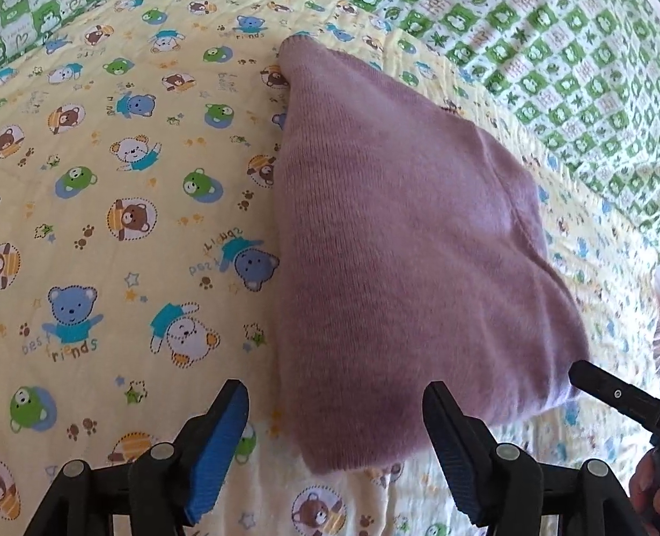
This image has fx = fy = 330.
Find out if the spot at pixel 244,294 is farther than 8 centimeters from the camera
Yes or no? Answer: yes
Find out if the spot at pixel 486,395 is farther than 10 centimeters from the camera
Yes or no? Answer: yes
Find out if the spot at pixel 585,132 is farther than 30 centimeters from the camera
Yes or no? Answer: yes
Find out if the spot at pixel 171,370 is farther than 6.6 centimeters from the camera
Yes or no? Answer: yes
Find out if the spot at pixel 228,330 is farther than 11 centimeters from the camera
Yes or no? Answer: yes
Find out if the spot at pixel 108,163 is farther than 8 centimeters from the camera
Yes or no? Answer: yes
